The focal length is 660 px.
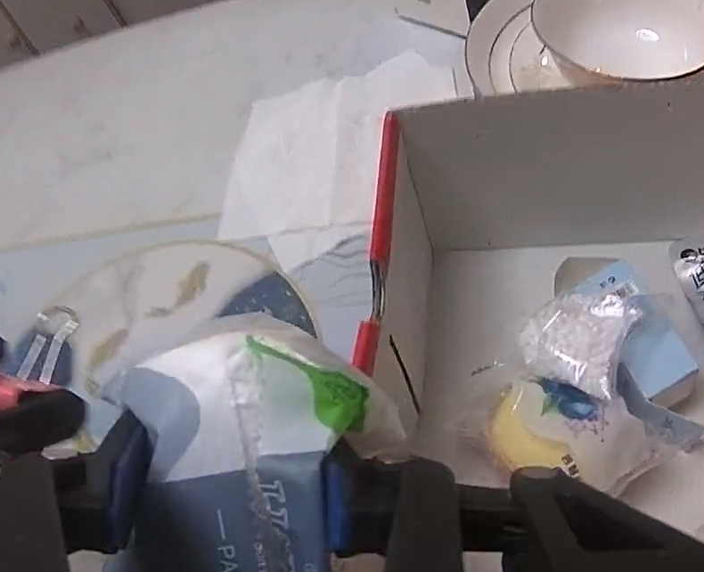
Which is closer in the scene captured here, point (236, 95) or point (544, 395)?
point (544, 395)

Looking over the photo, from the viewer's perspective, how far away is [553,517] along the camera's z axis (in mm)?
82

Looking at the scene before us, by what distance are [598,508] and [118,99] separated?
1.962ft

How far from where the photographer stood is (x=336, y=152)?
1.459 feet

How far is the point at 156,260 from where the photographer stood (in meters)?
0.443

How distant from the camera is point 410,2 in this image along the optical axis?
501 mm

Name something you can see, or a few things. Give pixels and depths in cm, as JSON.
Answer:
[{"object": "red cardboard box", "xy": [645, 182], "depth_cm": 30.9}, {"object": "blue-white plastic tissue pack", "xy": [244, 449], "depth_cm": 10.2}]

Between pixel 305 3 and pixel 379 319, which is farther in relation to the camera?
pixel 305 3

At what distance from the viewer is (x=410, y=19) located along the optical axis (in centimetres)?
51.7

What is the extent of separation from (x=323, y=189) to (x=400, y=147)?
0.135m

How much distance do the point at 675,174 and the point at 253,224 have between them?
10.46 inches

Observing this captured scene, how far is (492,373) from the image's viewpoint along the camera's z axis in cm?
29.9

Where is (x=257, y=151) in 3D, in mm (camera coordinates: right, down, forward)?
(-68, -98, 473)

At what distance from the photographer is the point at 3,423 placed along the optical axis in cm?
18.4

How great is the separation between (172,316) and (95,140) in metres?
0.241

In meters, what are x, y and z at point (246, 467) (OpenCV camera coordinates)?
(-0.017, 0.029, 0.104)

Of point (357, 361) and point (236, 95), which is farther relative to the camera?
point (236, 95)

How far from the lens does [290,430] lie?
10.9 cm
